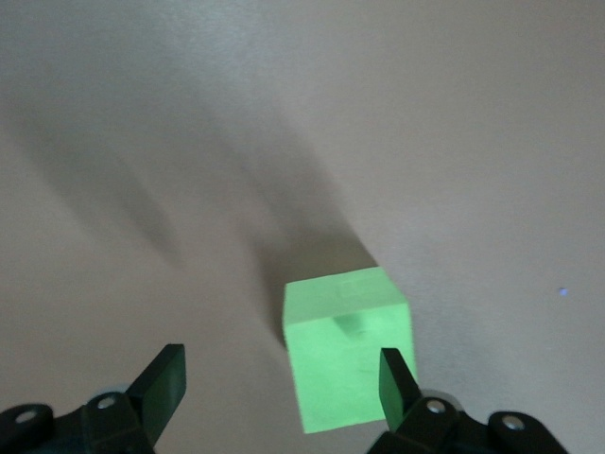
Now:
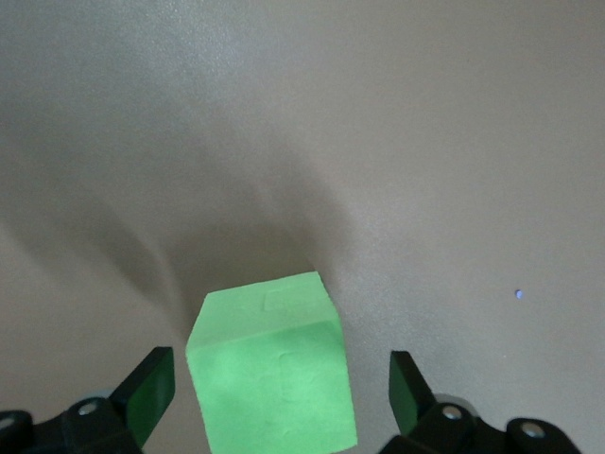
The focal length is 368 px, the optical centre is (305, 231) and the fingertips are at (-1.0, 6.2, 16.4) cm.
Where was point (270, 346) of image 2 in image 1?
[350, 325]
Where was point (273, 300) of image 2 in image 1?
[347, 289]
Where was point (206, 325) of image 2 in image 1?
[295, 307]
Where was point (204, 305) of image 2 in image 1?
[287, 292]
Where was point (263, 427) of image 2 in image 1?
[342, 391]
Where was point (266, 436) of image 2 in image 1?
[344, 399]
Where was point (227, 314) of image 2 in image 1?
[310, 299]
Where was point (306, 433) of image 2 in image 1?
[377, 398]
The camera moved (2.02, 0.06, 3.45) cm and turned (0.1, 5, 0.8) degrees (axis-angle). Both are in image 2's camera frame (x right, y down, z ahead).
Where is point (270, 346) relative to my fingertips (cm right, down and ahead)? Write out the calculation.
Same point in image 1: (350, 325)
Lens distortion: small
Without the rotation = (350, 325) rotated by (-0.1, -5, -0.8) degrees = (319, 325)
Disparity in x = 319 - 270 = 49 px
Pixels from centre = 319 - 305 = 14 px
Depth = (focal length * move right - pixels from centre * move ahead) / disparity = (368 * 2.02 - 14 * 3.45) / 49 = (743.36 - 48.3) / 49 = 695.06 / 49 = 14.2 cm
Right of the camera = (x - centre x) * depth / focal length = (270 - 305) * 14.2 / 368 = -1.4 cm
Down from the camera = (y - centre y) * depth / focal length = (346 - 231) * 14.2 / 368 = 4.4 cm
From the fingertips = (right, down, depth) - fingertips = (-1.4, 4.4, 14.2) - (-1.0, 6.2, 16.4) = (-0.4, -1.8, -2.2) cm
Between the fingers? no
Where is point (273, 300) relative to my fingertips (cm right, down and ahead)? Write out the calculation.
Same point in image 1: (347, 289)
Lens distortion: small
Without the rotation = (347, 289) rotated by (-0.1, -5, -0.8) degrees = (316, 289)
Disparity in x = 316 - 273 = 43 px
Pixels from centre = 316 - 305 = 11 px
Depth = (focal length * move right - pixels from centre * move ahead) / disparity = (368 * 2.02 - 11 * 3.45) / 43 = (743.36 - 37.95) / 43 = 705.41 / 43 = 16.4 cm
Right of the camera = (x - centre x) * depth / focal length = (273 - 305) * 16.4 / 368 = -1.4 cm
Down from the camera = (y - centre y) * depth / focal length = (300 - 231) * 16.4 / 368 = 3.1 cm
From the fingertips = (right, down, depth) - fingertips = (-1.4, 3.1, 16.4) - (-1.0, 6.2, 16.4) = (-0.4, -3.1, 0.0) cm
Between the fingers? no
